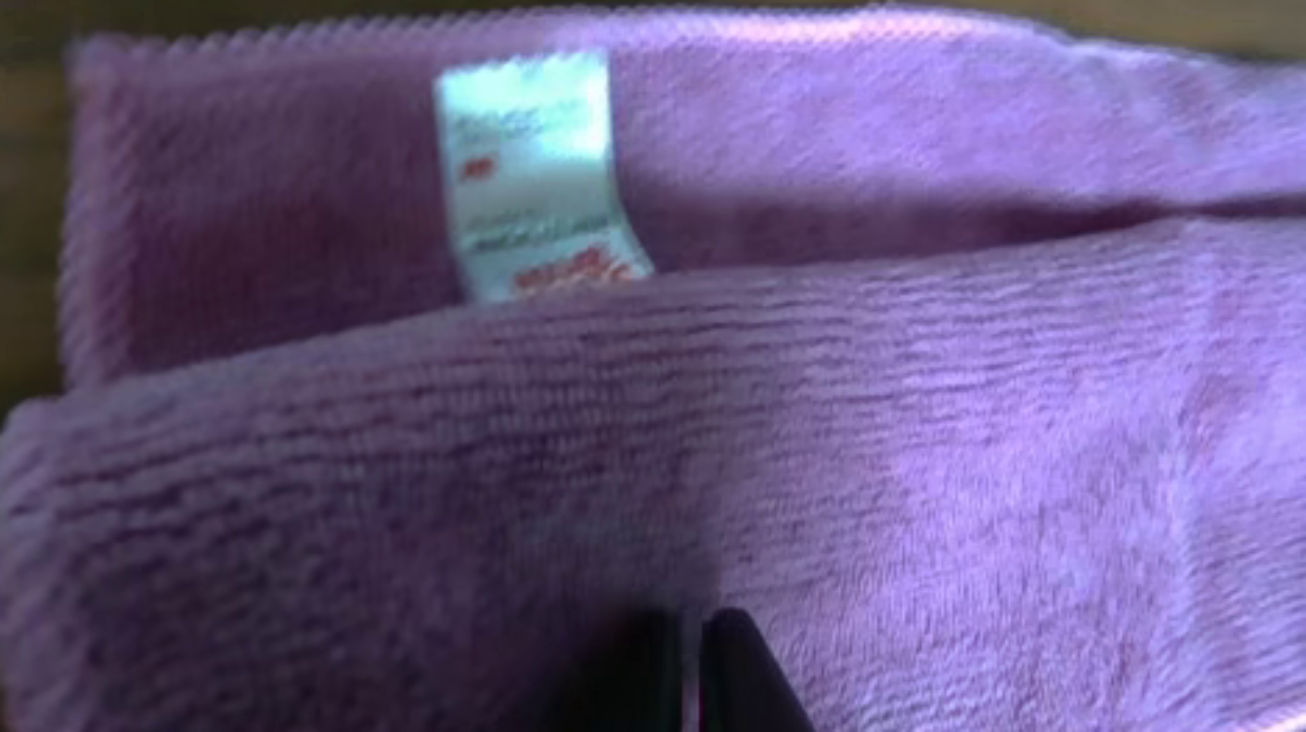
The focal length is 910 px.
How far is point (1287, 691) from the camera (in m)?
0.138
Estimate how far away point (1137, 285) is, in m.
0.126
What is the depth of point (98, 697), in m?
0.070
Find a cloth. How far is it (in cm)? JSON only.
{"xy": [1112, 488], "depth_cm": 12.5}
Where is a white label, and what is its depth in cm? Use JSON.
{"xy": [538, 221], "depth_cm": 10.4}
